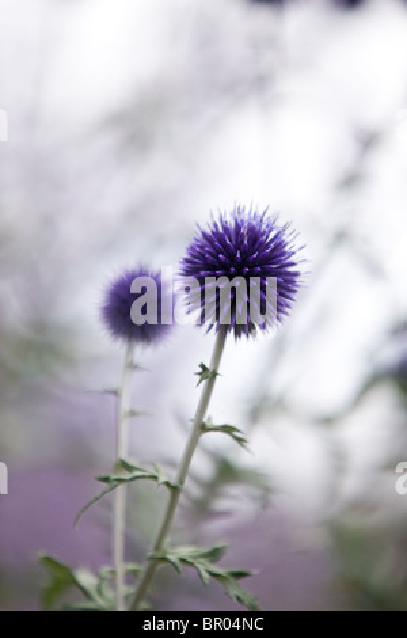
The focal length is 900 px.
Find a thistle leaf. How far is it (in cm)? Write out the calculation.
Position in the image: (209, 570)
Edge pixels: (167, 547), (258, 606)
Size in pixels = √((258 − 167)² + (606 − 547)²) = 108 px
Real size ≈ 3.3 cm
Distance from the camera = focal length × real size / size in pixels = 900 × 3.3 / 108 = 27.5 cm
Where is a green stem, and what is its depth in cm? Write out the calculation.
Position in the image: (182, 470)
Edge pixels: (139, 608), (225, 326)
Size in pixels = √((225 − 139)² + (608 − 326)²) = 295 px
Real size ≈ 9.4 cm
Distance from the camera = focal length × real size / size in pixels = 900 × 9.4 / 295 = 28.7 cm
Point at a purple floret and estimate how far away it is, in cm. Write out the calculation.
Position in the image: (244, 261)
Edge pixels: (223, 213), (270, 327)
Size in pixels = √((270 − 223)² + (327 − 213)²) = 123 px
Real size ≈ 4.3 cm
Distance from the camera = focal length × real size / size in pixels = 900 × 4.3 / 123 = 31.5 cm
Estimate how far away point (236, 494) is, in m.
0.404
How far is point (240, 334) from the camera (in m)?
0.299
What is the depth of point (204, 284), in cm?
30.8
